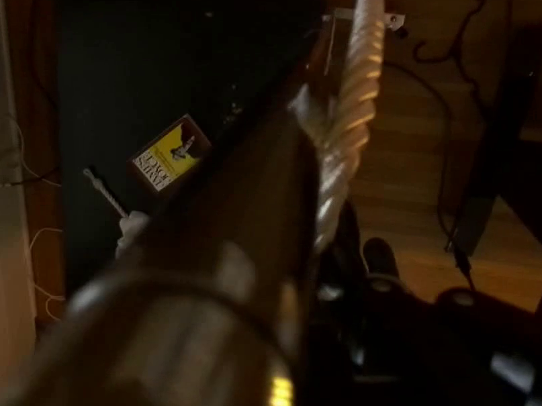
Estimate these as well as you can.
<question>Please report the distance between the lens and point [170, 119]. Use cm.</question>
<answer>roughly 108.8 cm</answer>
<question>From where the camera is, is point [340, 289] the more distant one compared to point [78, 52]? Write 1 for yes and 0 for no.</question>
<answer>0</answer>
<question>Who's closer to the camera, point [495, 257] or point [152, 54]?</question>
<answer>point [152, 54]</answer>
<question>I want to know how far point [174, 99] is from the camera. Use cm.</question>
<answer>roughly 107.1 cm</answer>
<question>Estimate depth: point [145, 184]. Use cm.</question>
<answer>roughly 114.9 cm</answer>
